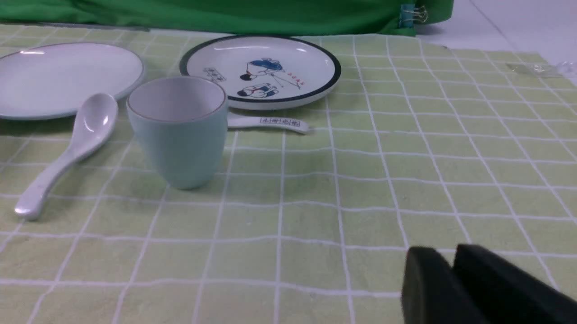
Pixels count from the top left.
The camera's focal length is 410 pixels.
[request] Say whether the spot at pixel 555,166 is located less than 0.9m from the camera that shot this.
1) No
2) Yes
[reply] 2) Yes
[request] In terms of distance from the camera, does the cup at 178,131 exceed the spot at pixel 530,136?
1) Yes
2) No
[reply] 2) No
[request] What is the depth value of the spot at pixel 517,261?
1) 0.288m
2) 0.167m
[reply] 1) 0.288m
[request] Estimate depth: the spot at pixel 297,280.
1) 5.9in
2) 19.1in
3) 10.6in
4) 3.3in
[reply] 3) 10.6in
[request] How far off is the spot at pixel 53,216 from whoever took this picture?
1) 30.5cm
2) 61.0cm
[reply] 1) 30.5cm
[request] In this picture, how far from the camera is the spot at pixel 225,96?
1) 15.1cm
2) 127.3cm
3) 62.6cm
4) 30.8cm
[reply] 4) 30.8cm
